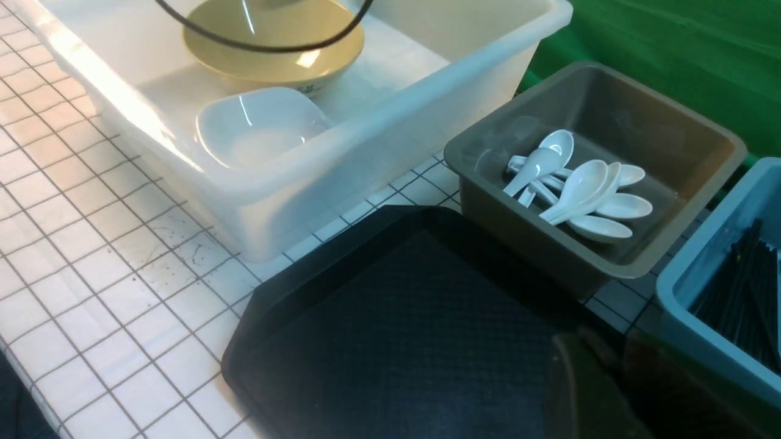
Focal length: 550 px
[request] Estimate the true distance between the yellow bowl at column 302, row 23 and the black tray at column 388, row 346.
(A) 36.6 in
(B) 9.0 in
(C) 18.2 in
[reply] C
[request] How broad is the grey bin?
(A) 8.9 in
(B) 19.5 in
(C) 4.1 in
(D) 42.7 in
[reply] A
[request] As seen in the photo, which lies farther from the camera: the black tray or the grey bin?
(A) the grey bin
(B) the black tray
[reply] A
